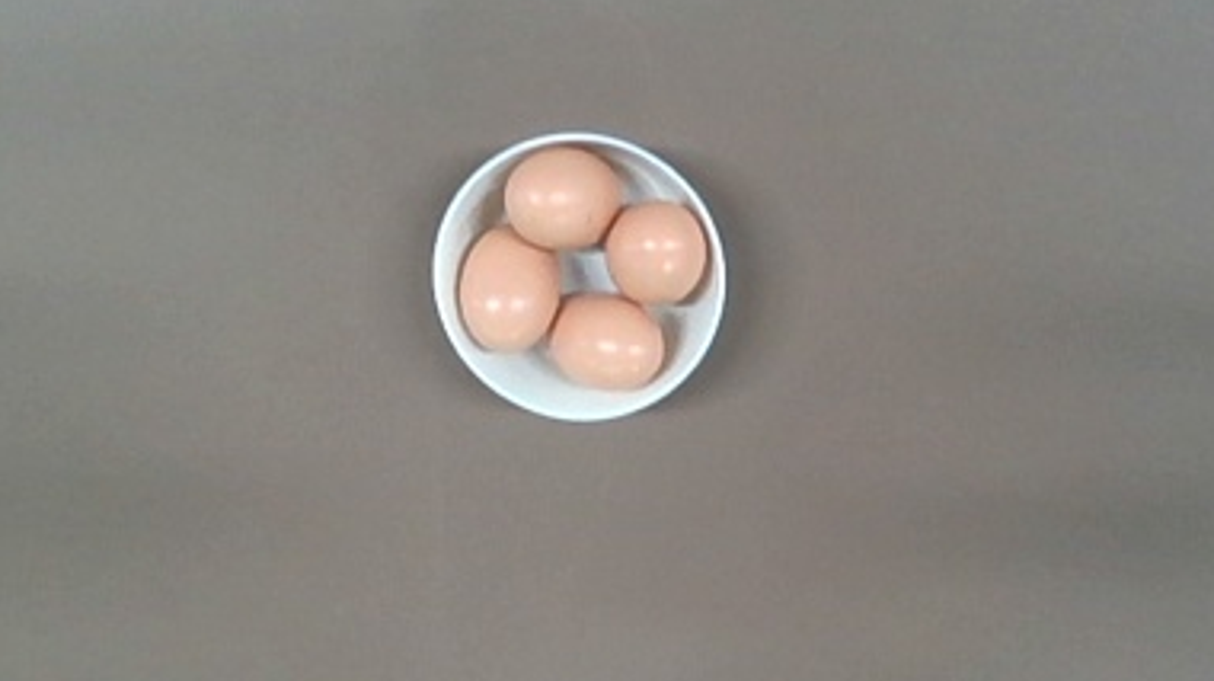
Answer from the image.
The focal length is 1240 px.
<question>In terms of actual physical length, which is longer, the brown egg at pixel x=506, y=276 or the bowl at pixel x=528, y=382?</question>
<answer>bowl</answer>
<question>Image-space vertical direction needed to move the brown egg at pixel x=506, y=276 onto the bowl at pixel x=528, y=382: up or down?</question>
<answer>down</answer>
